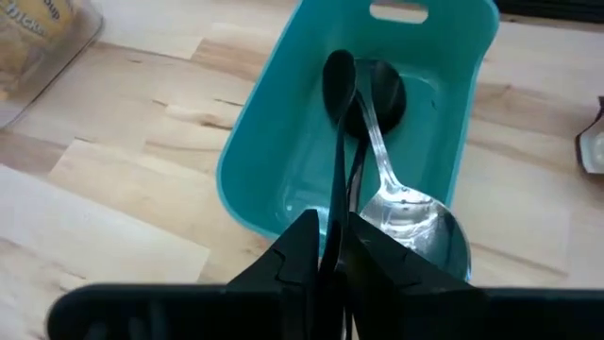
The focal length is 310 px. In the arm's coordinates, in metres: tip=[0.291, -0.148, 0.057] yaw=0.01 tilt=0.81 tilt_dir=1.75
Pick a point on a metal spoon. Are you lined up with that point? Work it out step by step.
Metal spoon: pixel (401, 203)
Going straight down, the gripper lands at: (343, 257)
Gap right in the picture: about 0.026 m
Gap up in the picture: about 0.009 m
Picture right, in the arm's axes = (cos(yaw), sin(yaw)) = (cos(0.01), sin(0.01)) = (1.000, 0.010)
Picture up, in the arm's axes = (-sin(yaw), cos(yaw)) = (-0.010, 1.000)
Move = gap right * picture right + gap up * picture up = 0.026 * (1.000, 0.010) + 0.009 * (-0.010, 1.000) = (0.026, 0.009) m
Target = tip + move = (0.291, -0.148) + (0.026, 0.009) = (0.317, -0.139) m
Length of the move = sqrt(0.026^2 + 0.009^2) = 0.028 m
Lined up (within 0.02 m)? 0.028 >= 0.02, so no
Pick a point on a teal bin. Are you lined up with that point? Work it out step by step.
Teal bin: pixel (274, 123)
Going straight down, the gripper lands at: (343, 257)
Gap right in the picture: about -0.031 m
Gap up in the picture: about 0.067 m
Picture right, in the arm's axes = (cos(yaw), sin(yaw)) = (cos(0.01), sin(0.01)) = (1.000, 0.010)
Picture up, in the arm's axes = (-sin(yaw), cos(yaw)) = (-0.010, 1.000)
Move = gap right * picture right + gap up * picture up = -0.031 * (1.000, 0.010) + 0.067 * (-0.010, 1.000) = (-0.032, 0.067) m
Target = tip + move = (0.291, -0.148) + (-0.032, 0.067) = (0.259, -0.081) m
Length of the move = sqrt((-0.032)^2 + 0.067^2) = 0.074 m
Lined up (within 0.02 m)? 0.074 >= 0.02, so no
